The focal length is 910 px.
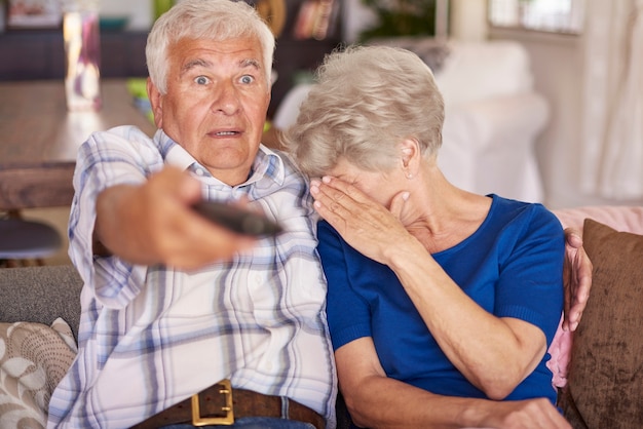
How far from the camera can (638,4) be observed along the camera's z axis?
3764 mm

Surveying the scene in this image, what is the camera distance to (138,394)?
5.01 ft

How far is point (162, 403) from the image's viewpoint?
1540mm

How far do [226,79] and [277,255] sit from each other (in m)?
0.35

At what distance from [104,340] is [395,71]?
71 centimetres

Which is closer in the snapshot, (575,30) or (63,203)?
(63,203)

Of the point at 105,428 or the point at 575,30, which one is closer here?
the point at 105,428

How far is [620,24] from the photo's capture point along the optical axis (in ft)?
12.8

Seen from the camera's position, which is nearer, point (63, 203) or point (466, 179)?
point (63, 203)

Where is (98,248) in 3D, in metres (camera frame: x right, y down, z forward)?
(-0.38, 0.06, 1.54)

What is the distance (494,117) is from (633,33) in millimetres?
696

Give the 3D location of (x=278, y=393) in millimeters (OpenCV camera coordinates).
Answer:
(-75, 317, 1604)

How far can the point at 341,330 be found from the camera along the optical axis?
1673 millimetres

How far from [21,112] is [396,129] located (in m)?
2.24

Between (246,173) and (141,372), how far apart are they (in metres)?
0.44

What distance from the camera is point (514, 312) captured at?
1.59 metres

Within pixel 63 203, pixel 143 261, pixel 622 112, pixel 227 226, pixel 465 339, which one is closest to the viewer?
pixel 227 226

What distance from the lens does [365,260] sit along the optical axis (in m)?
1.73

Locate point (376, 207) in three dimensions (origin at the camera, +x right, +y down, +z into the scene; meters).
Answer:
(0.10, -0.01, 1.66)

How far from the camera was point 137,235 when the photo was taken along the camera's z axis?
3.19ft

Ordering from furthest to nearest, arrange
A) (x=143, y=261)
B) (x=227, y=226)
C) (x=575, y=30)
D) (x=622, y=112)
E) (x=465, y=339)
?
1. (x=575, y=30)
2. (x=622, y=112)
3. (x=465, y=339)
4. (x=143, y=261)
5. (x=227, y=226)

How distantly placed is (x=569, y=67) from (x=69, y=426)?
375 centimetres

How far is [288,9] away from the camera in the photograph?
6859mm
